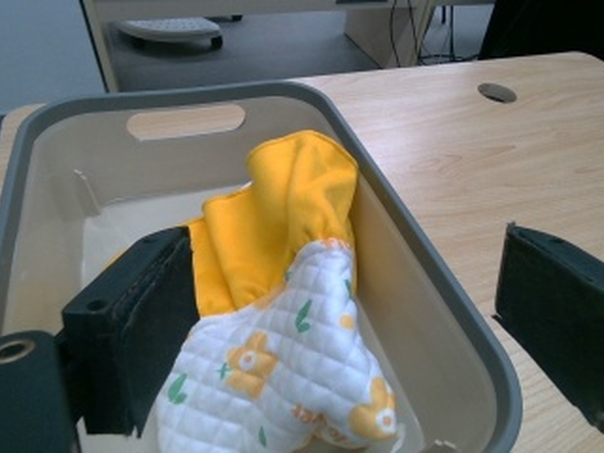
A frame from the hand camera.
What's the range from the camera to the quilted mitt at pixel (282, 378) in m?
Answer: 0.179 m.
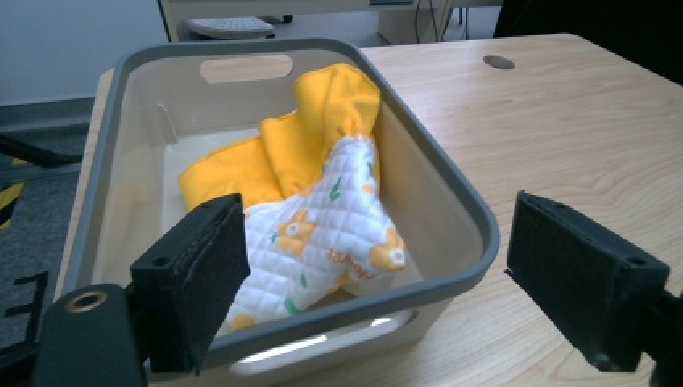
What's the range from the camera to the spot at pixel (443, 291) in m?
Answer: 0.153 m.
